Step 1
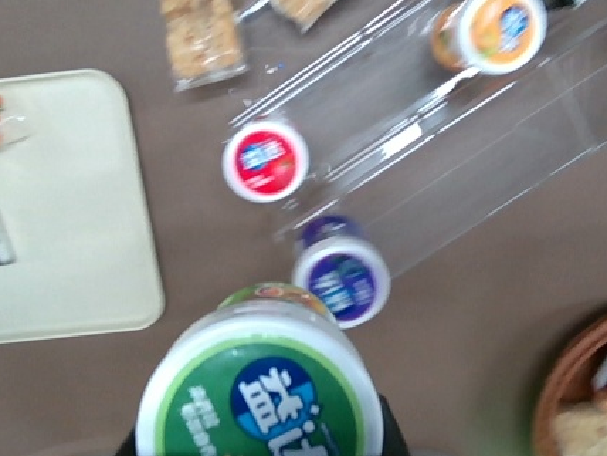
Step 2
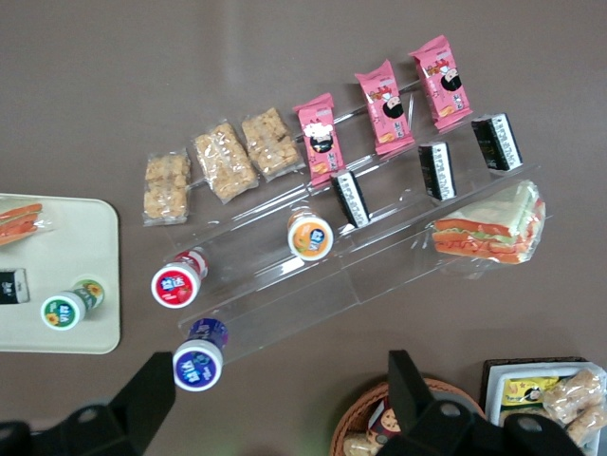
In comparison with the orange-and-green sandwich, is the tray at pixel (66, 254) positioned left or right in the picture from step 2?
left
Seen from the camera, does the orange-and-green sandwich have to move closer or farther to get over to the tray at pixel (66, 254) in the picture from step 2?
farther
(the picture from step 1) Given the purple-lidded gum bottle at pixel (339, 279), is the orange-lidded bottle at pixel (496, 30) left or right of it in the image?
right
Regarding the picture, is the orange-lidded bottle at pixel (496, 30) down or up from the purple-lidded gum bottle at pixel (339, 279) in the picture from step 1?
up
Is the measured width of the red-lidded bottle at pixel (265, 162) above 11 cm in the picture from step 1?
no
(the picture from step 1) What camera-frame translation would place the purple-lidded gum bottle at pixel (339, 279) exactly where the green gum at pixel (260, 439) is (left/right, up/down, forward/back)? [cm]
2.9 to the left / 1.6 down / 20.8 back
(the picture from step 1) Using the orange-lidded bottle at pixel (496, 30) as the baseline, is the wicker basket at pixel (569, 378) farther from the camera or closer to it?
farther
